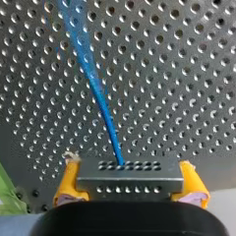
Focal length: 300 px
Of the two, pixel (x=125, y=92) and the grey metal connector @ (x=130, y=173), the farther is pixel (x=125, y=92).
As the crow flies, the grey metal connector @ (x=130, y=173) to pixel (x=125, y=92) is 23.6 cm.
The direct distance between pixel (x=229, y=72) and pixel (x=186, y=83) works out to 4.6 cm.
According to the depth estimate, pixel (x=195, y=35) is 29.9 cm from the camera.
